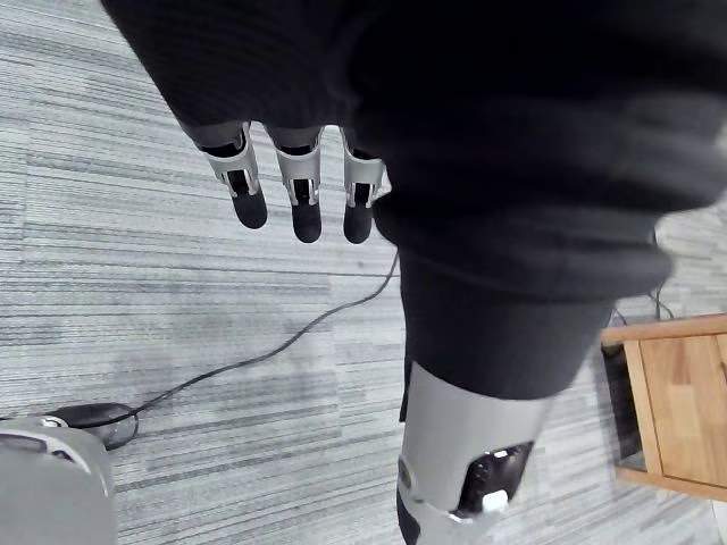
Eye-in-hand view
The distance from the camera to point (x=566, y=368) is seven centimetres.
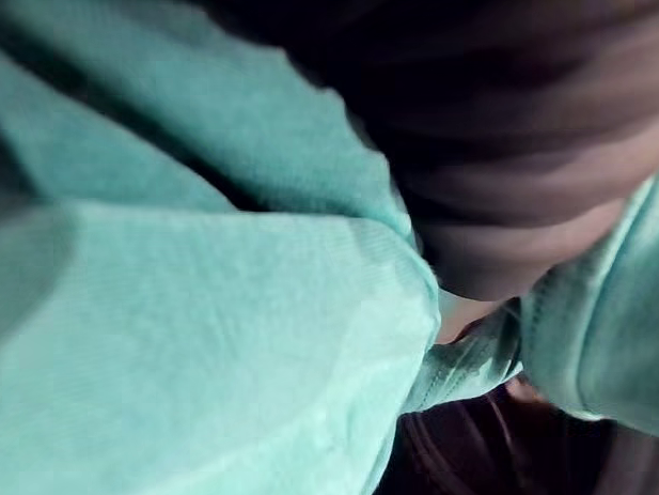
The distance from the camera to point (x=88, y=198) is five centimetres.
